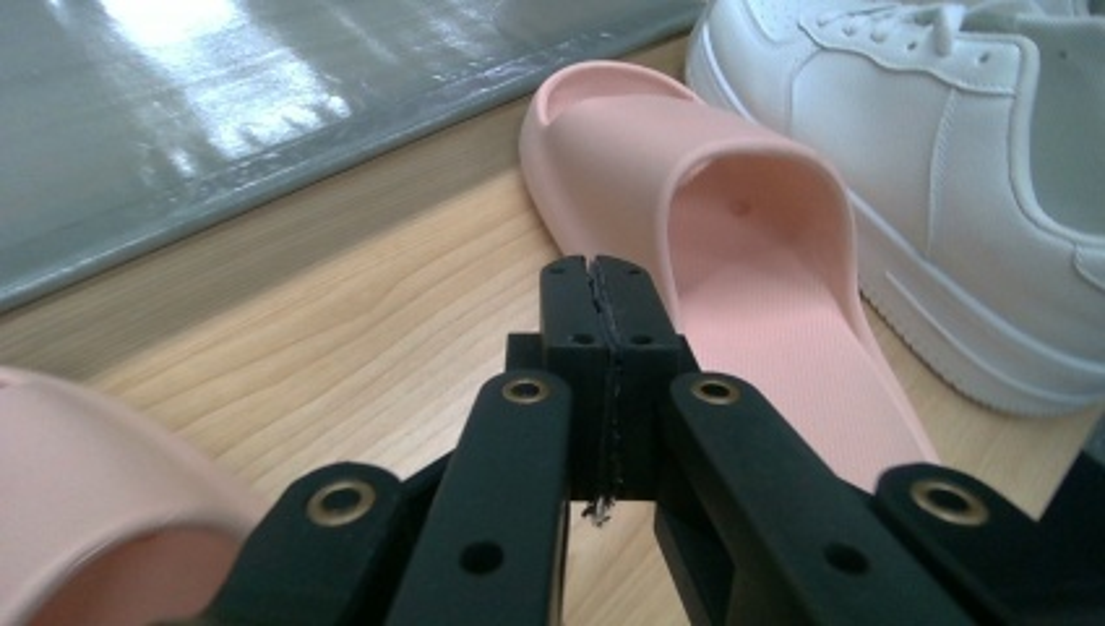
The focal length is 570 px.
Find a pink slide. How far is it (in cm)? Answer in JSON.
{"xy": [673, 189], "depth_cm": 17.8}
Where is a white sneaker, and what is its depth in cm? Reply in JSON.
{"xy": [942, 97], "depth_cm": 21.5}
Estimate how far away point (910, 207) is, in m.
0.227
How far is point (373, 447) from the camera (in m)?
0.196
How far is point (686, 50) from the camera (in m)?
0.338
